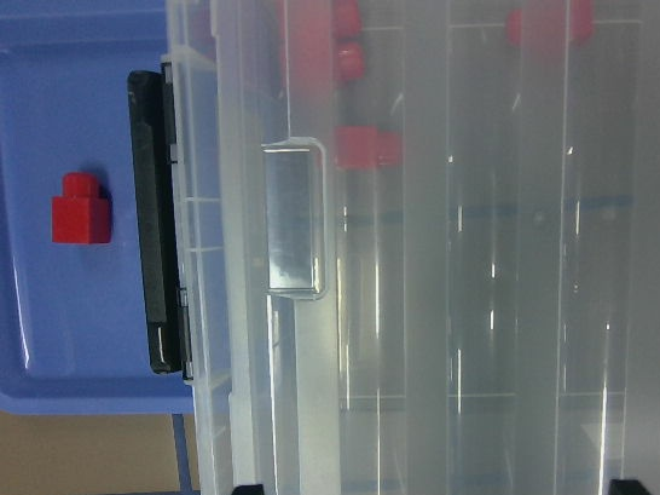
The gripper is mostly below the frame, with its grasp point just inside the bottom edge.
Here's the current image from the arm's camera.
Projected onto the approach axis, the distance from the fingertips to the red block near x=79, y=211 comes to 299 millimetres.
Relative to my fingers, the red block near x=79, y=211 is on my left.
